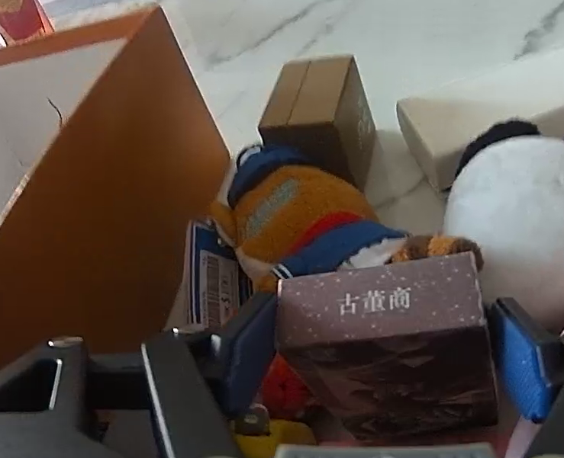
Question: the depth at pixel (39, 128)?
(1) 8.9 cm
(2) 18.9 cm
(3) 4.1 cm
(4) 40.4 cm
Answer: 4

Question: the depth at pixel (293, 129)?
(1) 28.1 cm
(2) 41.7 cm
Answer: 1

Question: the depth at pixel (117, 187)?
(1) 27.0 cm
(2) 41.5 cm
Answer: 1

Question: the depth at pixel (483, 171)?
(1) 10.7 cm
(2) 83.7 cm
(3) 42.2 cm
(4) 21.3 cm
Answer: 4

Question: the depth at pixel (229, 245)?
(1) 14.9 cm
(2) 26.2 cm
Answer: 2

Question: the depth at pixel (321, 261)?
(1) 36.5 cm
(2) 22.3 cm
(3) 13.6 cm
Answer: 2

